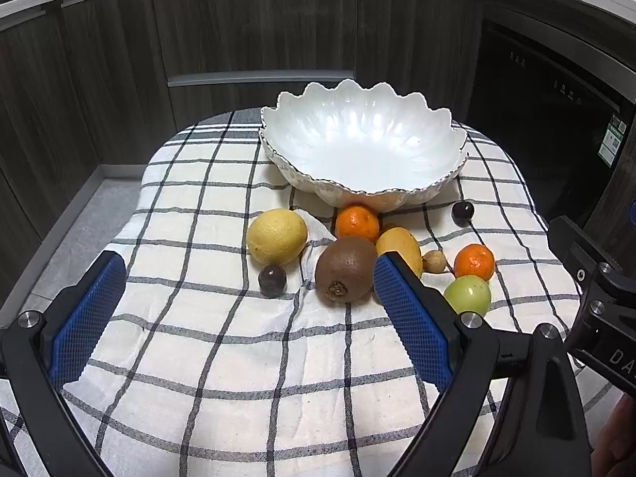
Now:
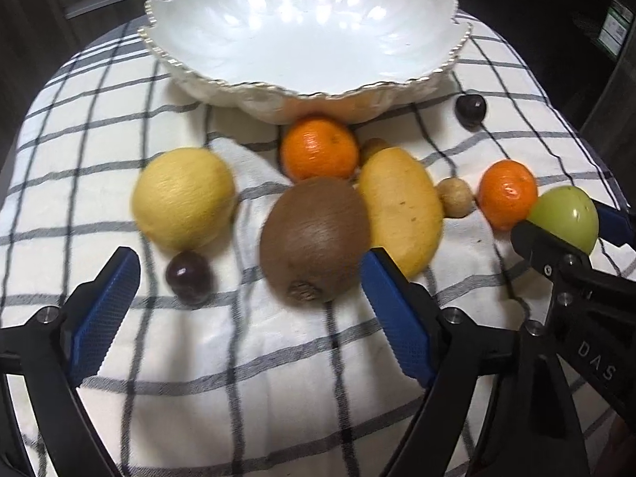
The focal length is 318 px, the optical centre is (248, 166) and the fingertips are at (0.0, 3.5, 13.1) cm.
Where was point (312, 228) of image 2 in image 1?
[348, 256]
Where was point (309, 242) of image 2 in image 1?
[345, 262]
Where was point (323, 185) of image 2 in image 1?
[357, 239]
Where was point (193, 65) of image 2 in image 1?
[290, 161]
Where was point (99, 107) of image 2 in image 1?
[214, 173]
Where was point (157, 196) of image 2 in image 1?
[268, 229]
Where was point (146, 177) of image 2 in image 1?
[262, 218]
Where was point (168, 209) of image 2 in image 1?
[272, 236]
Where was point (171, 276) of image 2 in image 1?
[263, 275]
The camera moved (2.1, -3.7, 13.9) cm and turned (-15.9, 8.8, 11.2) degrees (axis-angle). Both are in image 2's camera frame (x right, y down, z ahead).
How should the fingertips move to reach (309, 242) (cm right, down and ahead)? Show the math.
Match in image 1: (345, 262)
Lens distortion: too large to triangulate
Depth by eye ~ 13.1 cm
Right of the camera ~ 2.6 cm
Down from the camera ~ 3.3 cm
From the fingertips = (right, down, depth) - fingertips = (2.6, 3.3, 13.1) - (0.0, 3.5, 13.1) = (2.6, -0.2, 0.0) cm
If I closed now, would that point be between the fingertips? maybe
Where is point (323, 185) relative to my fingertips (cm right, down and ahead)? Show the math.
Match in image 1: (357, 239)
Lens distortion: too large to triangulate
Depth by eye ~ 15.1 cm
Right of the camera = (x - centre x) * depth / focal length = (323 - 248) * 15.1 / 318 = 3.6 cm
Down from the camera = (y - centre y) * depth / focal length = (185 - 166) * 15.1 / 318 = 0.9 cm
From the fingertips = (right, down, depth) - fingertips = (3.6, 0.9, 15.1) - (0.0, 3.5, 13.1) = (3.6, -2.6, 2.0) cm
If I closed now, would that point be between the fingertips? no
